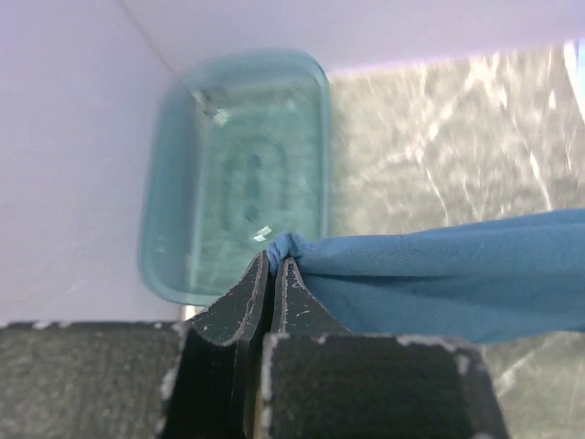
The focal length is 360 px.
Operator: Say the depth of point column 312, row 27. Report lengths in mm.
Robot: Approximately 501 mm.
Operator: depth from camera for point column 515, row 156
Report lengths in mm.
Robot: Approximately 470 mm.
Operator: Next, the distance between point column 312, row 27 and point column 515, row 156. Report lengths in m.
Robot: Approximately 0.328 m.
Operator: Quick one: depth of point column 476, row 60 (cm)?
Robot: Approximately 52.7 cm.
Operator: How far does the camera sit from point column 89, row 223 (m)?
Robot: Approximately 0.389 m.
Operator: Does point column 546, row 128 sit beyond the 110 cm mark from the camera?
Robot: No.
